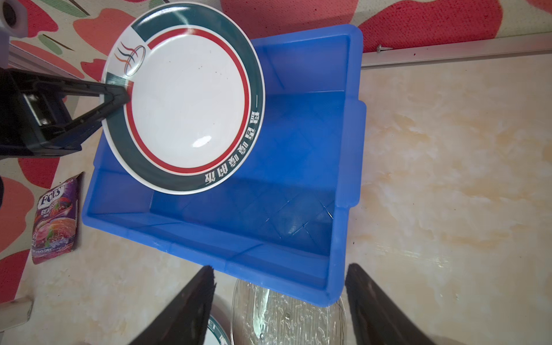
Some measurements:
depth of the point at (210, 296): 3.7 inches
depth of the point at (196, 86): 8.3 inches
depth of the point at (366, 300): 2.7 inches
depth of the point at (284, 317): 10.2 inches
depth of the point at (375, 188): 9.6 inches
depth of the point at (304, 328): 9.7 inches
